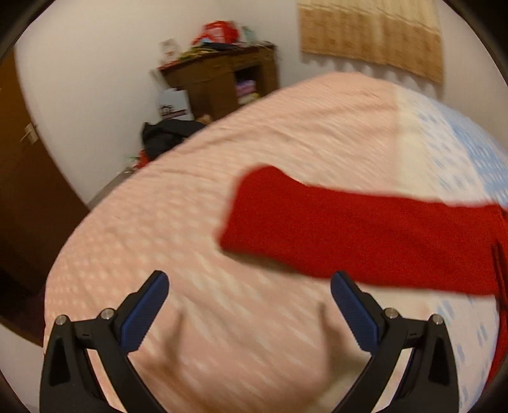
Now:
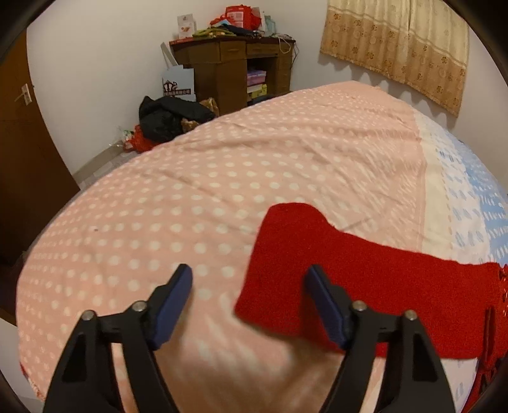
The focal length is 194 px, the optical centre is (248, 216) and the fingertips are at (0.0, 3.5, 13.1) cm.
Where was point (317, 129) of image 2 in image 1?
[286, 117]
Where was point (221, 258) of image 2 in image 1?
[208, 213]
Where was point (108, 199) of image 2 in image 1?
[124, 197]
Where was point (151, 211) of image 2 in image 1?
[157, 196]
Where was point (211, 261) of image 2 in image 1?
[202, 217]
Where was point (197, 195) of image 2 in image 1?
[191, 179]
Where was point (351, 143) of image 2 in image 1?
[317, 121]
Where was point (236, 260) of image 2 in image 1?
[218, 213]
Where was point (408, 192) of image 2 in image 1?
[379, 150]
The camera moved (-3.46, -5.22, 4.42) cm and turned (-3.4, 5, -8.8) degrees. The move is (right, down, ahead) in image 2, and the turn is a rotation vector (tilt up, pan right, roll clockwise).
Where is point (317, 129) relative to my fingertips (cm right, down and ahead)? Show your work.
In image 1: (286, 117)
Lens distortion: large, but it mostly cancels out here
With the camera's turn undone = (286, 117) rotated by (3.4, -5, 8.8) degrees = (285, 110)
Parallax in x = 285 − 317 = -32 px
Pixels from centre = 285 − 248 = 37 px
Depth = (focal length × move right − pixels from centre × move ahead) / parallax = (194 × (-3.46) − 37 × 4.42) / (-32) = (-671.24 − 163.54) / (-32) = -834.78 / (-32) = 26.1 cm
Right of the camera ≈ 10.5 cm
Down from the camera ≈ -13.3 cm
Offset = (right, down, depth) − fingertips = (10.5, -13.3, 26.1) − (0.0, 3.5, 13.1) = (10.5, -16.8, 13.0) cm
Between the fingers? no
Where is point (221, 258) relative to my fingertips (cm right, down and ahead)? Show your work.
In image 1: (208, 213)
Lens distortion: small
With the camera's turn undone = (208, 213) rotated by (3.4, -5, 8.8) degrees = (192, 194)
Parallax in y = 194 − 258 = -64 px
Pixels from centre = 194 − 216 = -22 px
Depth = (focal length × move down − pixels from centre × move ahead) / parallax = (194 × (-5.22) − (-22) × 4.42) / (-64) = (-1012.68 − (-97.24)) / (-64) = -915.44 / (-64) = 14.3 cm
Right of the camera = (x − centre x) × depth / focal length = (221 − 248) × 14.3 / 194 = -2.0 cm
Down from the camera = (y − centre y) × depth / focal length = (258 − 216) × 14.3 / 194 = 3.1 cm
Offset = (right, down, depth) − fingertips = (-2.0, 3.1, 14.3) − (0.0, 3.5, 13.1) = (-2.0, -0.4, 1.2) cm
Between the fingers? maybe
